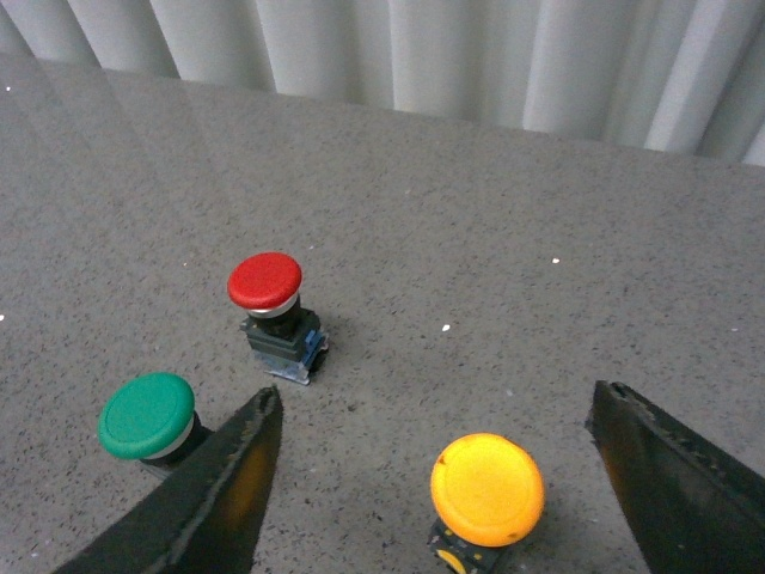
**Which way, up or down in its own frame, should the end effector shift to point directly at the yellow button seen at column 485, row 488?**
It's down.

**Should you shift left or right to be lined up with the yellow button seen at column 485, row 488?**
Hmm, right.

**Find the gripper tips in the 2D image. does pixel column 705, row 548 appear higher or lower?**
Pixel column 705, row 548 is lower in the 2D image.

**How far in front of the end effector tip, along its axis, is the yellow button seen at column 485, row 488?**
3.2 centimetres.

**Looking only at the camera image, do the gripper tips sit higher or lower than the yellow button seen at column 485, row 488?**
The gripper tips are higher in the camera image.

